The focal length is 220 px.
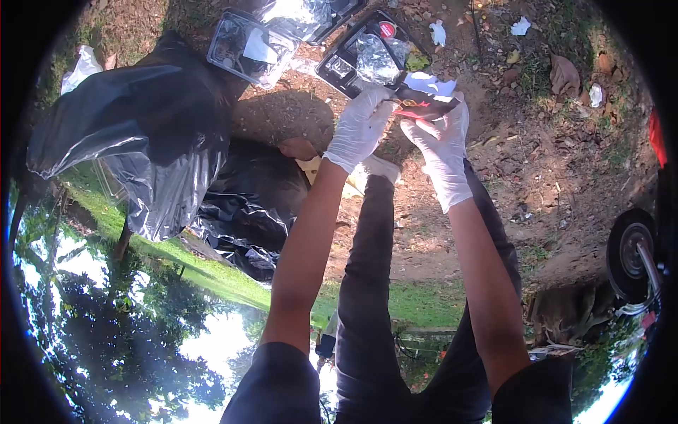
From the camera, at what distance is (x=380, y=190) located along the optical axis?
0.698 meters

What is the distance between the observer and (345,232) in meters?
1.347

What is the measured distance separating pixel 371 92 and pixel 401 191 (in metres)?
0.696

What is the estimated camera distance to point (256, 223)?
709 mm

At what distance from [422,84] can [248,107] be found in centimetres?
66.6

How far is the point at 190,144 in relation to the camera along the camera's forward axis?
34.3 cm

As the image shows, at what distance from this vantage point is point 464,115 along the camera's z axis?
50.3cm

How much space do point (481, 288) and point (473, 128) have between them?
0.542m

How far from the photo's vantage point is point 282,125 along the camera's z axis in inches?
29.11

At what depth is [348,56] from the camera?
0.446 metres

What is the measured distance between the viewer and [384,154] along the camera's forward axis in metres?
0.769

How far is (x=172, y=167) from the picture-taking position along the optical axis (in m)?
0.326

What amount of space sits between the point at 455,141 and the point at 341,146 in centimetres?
17.8

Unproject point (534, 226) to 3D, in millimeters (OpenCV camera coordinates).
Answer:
(1052, 47, 837)

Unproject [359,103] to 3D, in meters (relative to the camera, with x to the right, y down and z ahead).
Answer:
(0.025, -0.168, 0.287)

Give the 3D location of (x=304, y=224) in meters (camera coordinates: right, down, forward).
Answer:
(-0.056, 0.009, 0.317)
